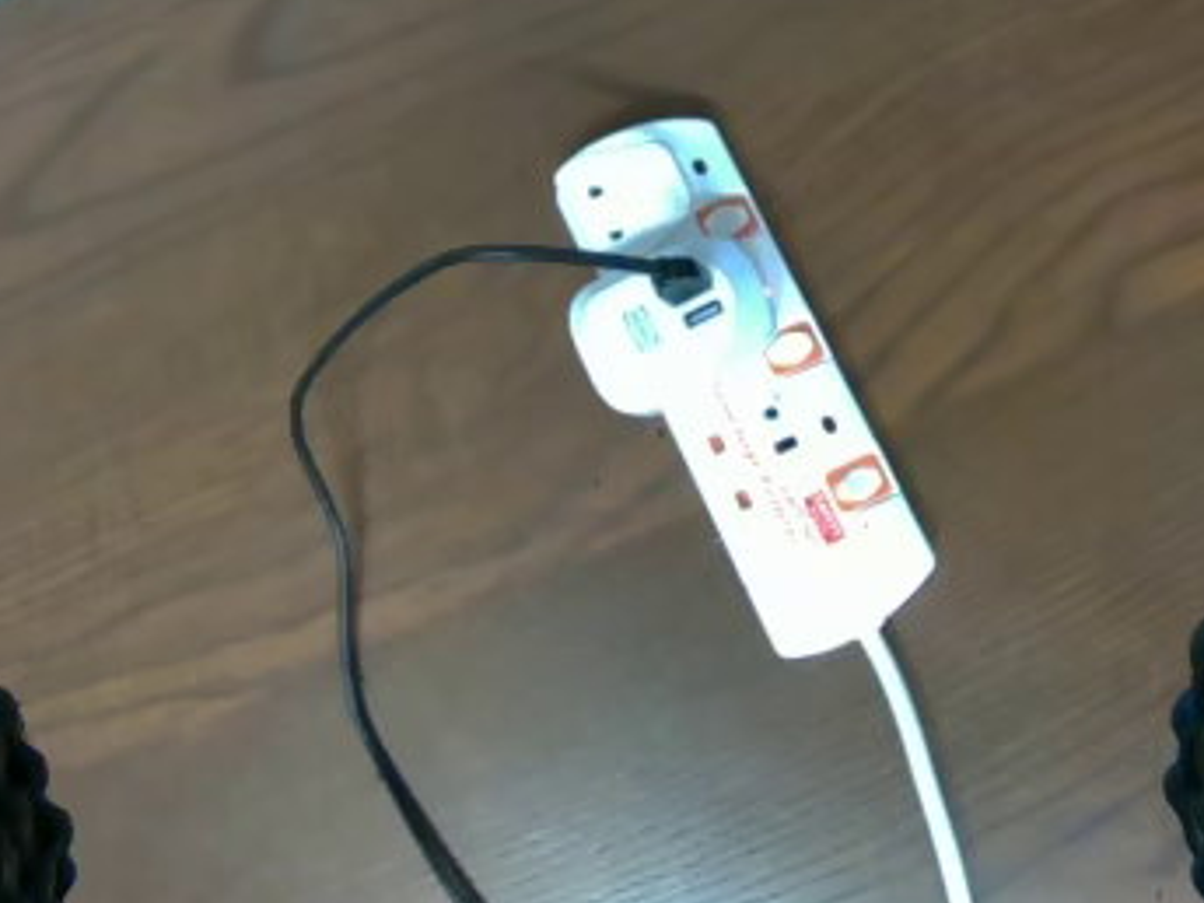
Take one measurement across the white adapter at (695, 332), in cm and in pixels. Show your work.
Real size ~ 20.7 cm
Endpoints: (596, 141), (854, 638)
Size in the image = sqrt((854 - 596)**2 + (638 - 141)**2) = 560 px
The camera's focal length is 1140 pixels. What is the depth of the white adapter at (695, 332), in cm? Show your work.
Distance from the camera = focal length * real size / size in the image = 1140 * 20.7 / 560 = 42.1 cm
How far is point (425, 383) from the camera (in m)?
0.469
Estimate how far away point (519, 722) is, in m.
0.443
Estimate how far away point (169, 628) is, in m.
0.477
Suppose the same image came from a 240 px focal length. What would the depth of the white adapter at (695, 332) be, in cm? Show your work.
Distance from the camera = focal length * real size / size in the image = 240 * 20.7 / 560 = 8.9 cm
